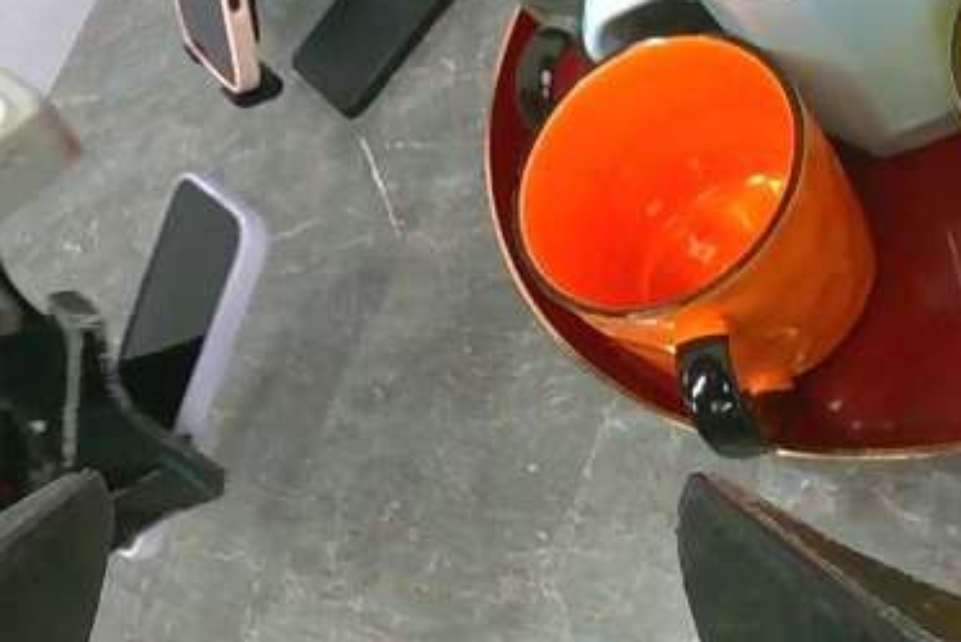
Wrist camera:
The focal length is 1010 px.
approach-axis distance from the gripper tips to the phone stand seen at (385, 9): 39 cm.
